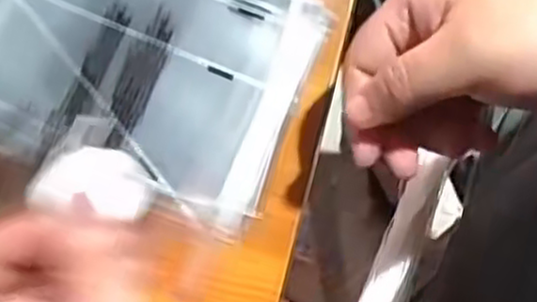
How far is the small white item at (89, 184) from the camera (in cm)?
29.0
